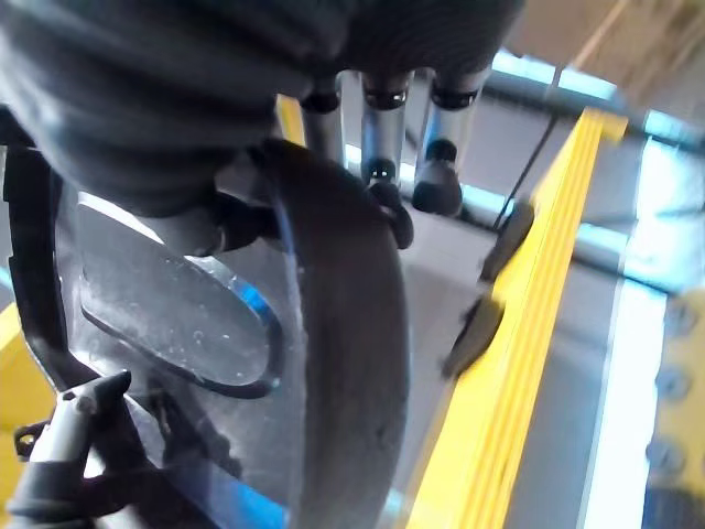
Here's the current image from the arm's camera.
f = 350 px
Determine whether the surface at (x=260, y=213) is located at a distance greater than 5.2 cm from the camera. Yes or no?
Yes
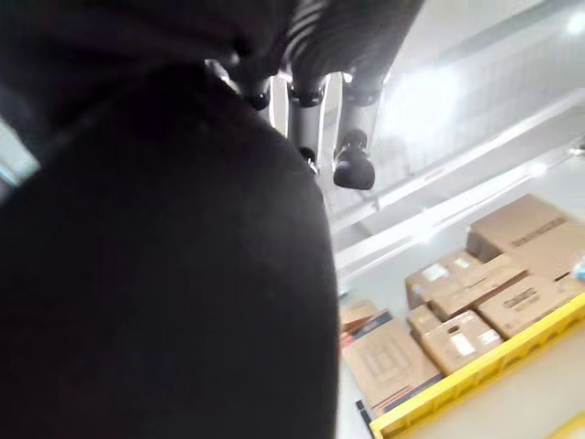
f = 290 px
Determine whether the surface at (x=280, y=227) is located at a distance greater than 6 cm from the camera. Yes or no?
Yes
